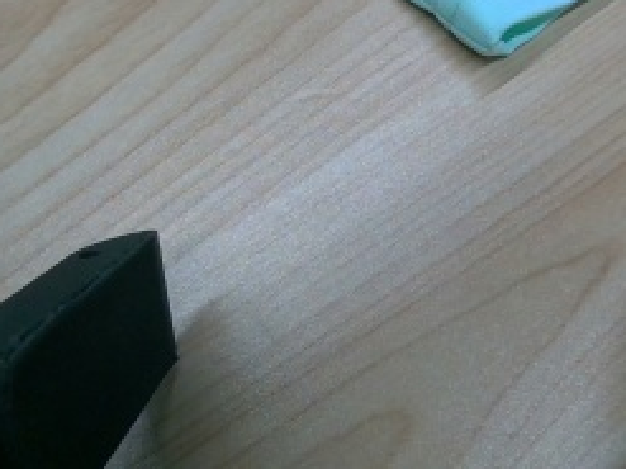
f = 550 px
<question>What's the camera depth reading for pixel (596, 259)?</question>
<answer>~9.6 cm</answer>
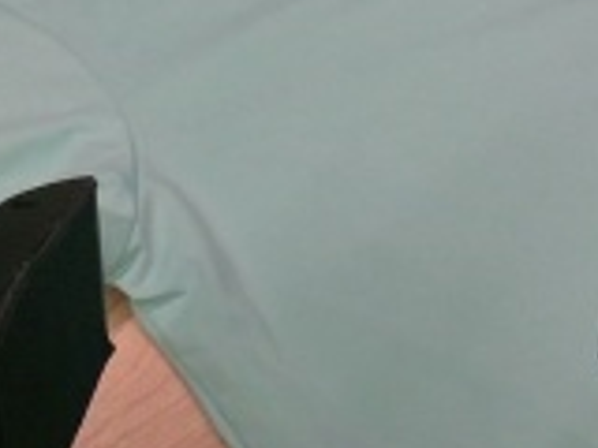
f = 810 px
<question>What's the camera depth reading for pixel (196, 181)?</question>
<answer>~23.0 cm</answer>
